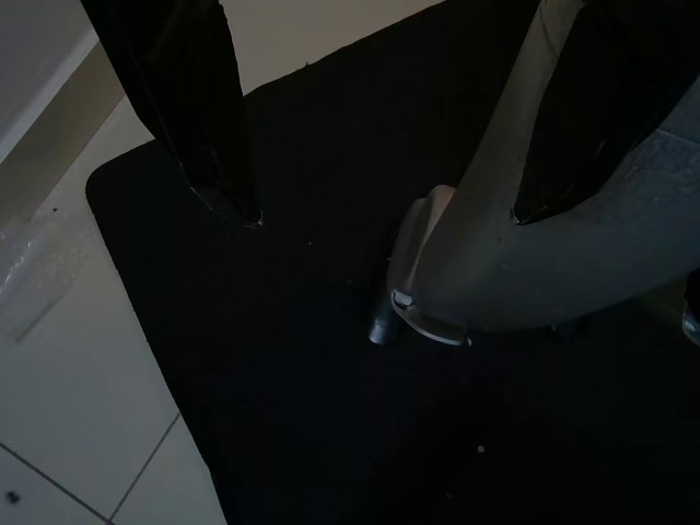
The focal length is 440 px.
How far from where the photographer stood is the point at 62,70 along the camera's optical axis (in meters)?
0.622

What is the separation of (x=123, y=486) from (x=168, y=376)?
16.1 centimetres

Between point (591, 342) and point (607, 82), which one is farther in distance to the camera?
point (591, 342)

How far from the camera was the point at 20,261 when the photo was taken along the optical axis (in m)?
0.654

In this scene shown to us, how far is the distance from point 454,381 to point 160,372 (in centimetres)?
41.4

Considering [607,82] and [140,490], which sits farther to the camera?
[140,490]

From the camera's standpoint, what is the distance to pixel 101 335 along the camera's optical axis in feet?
2.072

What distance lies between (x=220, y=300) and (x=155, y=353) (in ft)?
0.396

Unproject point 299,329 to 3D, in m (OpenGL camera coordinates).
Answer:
(-0.077, -0.084, -0.613)

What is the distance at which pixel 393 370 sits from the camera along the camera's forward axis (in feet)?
1.946

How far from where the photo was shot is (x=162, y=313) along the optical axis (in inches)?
24.89

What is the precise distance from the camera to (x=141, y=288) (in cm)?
64.2

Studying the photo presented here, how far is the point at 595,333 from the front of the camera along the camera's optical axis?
1.895 feet

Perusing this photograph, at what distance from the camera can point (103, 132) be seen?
70.8 centimetres

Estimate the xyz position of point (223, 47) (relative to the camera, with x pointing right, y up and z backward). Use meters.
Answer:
(-0.024, 0.041, -0.079)

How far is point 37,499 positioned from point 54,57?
623mm

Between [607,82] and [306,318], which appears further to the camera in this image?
[306,318]

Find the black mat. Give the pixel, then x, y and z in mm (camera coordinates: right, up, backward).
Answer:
(306, 361), at (-65, -127, -604)
